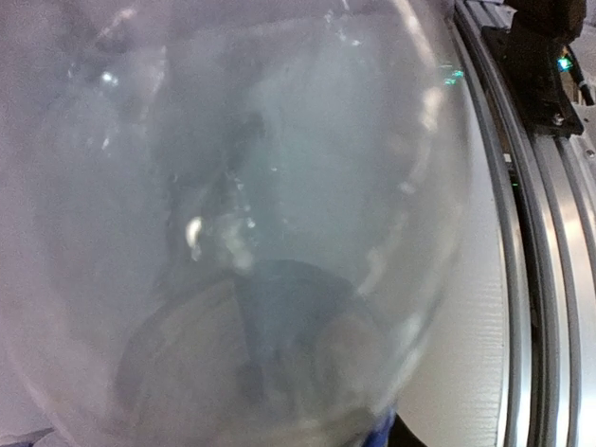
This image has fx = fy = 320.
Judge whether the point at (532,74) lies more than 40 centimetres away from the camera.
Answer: nope
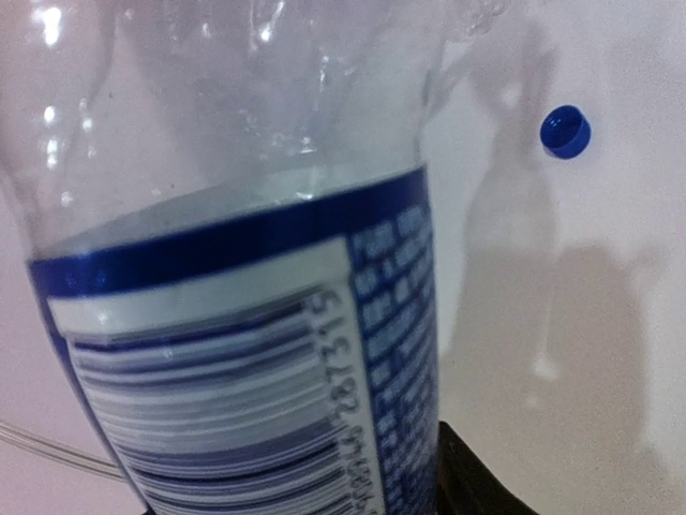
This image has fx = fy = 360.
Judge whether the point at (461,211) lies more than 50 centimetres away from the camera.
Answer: nope
